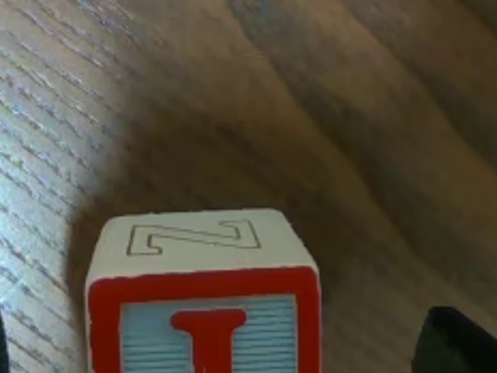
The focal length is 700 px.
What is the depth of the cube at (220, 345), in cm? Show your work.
Real span ≈ 2.9 cm
Opposite edges: (89, 348), (320, 344)
Apparent span = √((320 - 89)² + (348 - 344)²) = 231 px
Distance = focal length · real span / apparent span = 700 · 2.9 / 231 = 8.8 cm
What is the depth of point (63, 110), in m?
0.115
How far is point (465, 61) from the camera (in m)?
0.118
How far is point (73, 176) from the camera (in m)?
0.116
